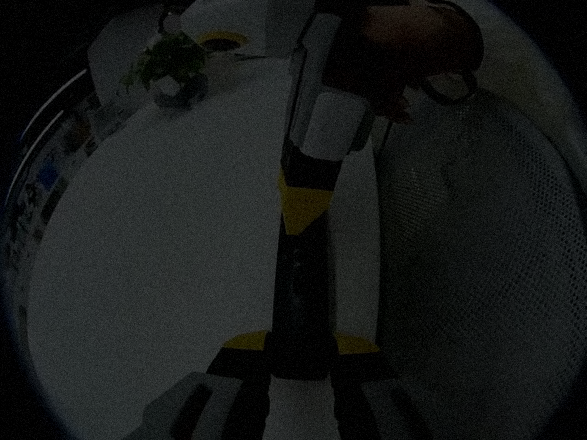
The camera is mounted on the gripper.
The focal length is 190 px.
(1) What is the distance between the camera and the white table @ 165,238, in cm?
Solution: 16.5
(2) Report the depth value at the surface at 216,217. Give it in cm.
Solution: 17.7
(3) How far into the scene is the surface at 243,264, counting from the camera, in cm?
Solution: 15.1
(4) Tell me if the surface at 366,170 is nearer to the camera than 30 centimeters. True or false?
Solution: true
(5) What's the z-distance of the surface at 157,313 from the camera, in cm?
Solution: 12.6
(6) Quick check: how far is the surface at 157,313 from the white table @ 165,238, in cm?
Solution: 7.7
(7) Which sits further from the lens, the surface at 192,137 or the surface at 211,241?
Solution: surface at 192,137
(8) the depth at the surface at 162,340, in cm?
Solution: 11.4
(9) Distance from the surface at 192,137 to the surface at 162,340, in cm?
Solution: 31.5
